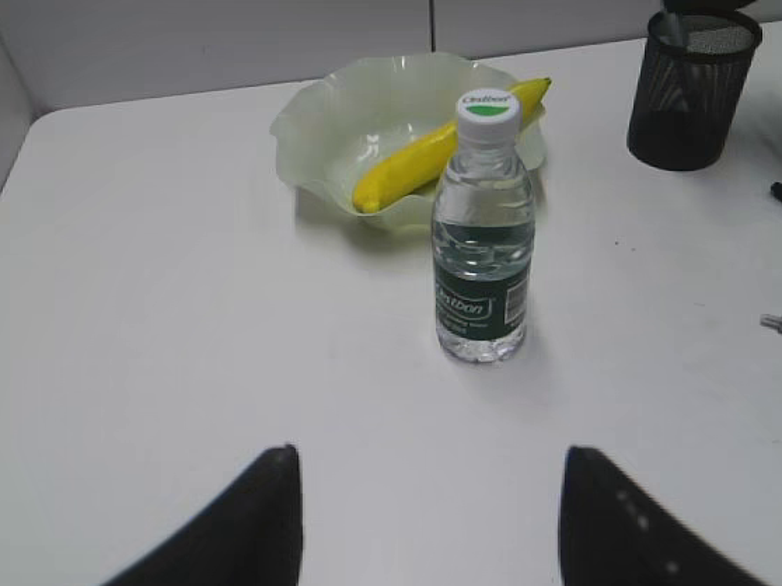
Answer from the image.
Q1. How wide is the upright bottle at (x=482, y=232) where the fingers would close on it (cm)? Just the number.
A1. 5.5

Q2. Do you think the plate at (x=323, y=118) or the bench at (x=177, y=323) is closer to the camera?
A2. bench

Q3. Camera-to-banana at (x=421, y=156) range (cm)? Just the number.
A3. 53.7

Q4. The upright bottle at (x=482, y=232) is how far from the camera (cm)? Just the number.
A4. 35.9

